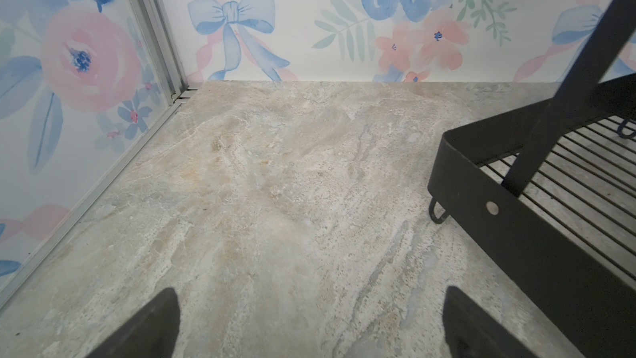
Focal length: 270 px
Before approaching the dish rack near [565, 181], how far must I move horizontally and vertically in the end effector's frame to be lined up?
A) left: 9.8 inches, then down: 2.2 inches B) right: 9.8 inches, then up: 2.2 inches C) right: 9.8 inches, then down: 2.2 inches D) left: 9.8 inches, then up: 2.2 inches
C)

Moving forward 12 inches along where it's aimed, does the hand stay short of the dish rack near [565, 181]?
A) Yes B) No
B)

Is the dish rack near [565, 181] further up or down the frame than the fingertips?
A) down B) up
B)

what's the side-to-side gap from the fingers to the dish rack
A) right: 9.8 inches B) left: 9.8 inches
A)

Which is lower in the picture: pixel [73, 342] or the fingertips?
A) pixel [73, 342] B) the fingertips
A)

